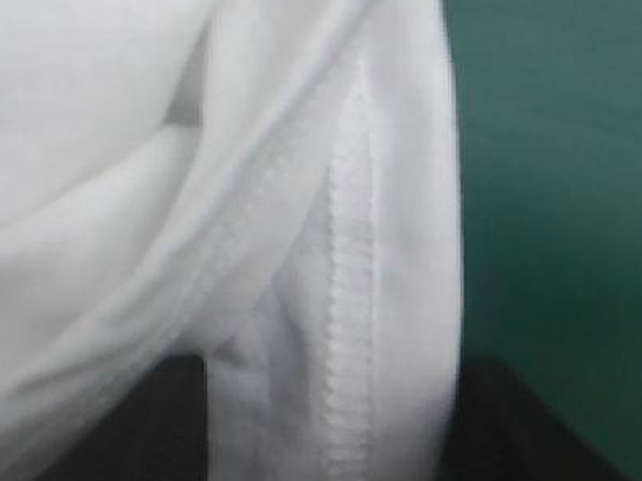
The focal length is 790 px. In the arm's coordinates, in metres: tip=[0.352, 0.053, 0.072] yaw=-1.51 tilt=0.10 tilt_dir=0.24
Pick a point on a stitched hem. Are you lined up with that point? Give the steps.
Stitched hem: at (345, 324)
Where the gripper would land: (332, 414)
Offset right in the image ≈ 0.001 m
Offset up in the image ≈ 0.019 m
Image right, in the arm's axes = (cos(yaw), sin(yaw)) = (cos(-1.51), sin(-1.51)) = (0.061, -0.998)
Image up, in the arm's axes = (-sin(yaw), cos(yaw)) = (0.998, 0.061)
Move = offset right × image right + offset up × image up = 0.001 × (0.061, -0.998) + 0.019 × (0.998, 0.061) = (0.019, 0.000) m
Goal = tip + move = (0.352, 0.053) + (0.019, 0.000) = (0.371, 0.053) m
Distance to move = √(0.019² + 0.000²) = 0.019 m
Lined up (within 0.02 m)? 0.019 < 0.02, so yes
